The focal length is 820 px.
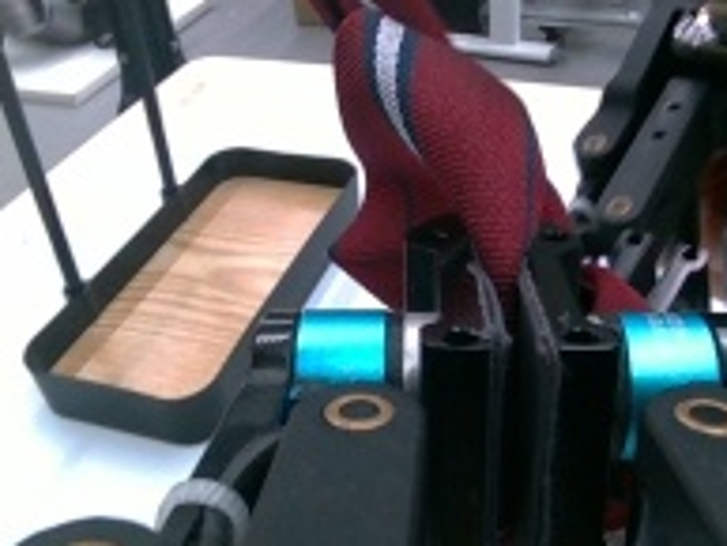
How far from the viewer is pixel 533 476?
3.31 inches

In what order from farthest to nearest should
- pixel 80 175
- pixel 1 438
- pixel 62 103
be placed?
pixel 62 103 > pixel 80 175 > pixel 1 438

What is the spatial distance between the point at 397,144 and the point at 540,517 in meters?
0.05

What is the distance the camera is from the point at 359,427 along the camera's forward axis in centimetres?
7.0

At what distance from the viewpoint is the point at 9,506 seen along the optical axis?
353 mm

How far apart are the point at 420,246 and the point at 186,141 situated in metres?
0.52

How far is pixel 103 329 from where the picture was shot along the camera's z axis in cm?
42.0

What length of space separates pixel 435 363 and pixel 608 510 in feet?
0.07

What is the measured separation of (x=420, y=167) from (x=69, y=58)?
95.08 inches

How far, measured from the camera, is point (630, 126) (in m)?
0.20

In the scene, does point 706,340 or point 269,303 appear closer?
point 706,340

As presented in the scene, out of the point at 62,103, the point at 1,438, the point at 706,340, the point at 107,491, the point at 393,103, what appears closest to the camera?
the point at 706,340

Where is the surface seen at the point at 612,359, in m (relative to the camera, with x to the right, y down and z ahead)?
(0.024, 0.008, 0.077)

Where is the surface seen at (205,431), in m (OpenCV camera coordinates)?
(-0.069, 0.069, 0.365)

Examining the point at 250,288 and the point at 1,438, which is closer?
the point at 1,438

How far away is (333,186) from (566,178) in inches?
5.80

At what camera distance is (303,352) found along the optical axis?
8.6 cm

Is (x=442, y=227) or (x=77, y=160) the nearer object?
(x=442, y=227)

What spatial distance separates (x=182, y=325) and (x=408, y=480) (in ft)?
1.21

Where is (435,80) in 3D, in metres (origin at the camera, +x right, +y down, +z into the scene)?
(0.009, -0.024, 0.100)

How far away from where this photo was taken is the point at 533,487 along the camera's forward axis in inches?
3.31

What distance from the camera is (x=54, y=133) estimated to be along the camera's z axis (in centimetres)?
204.2

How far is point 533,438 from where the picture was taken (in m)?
0.08
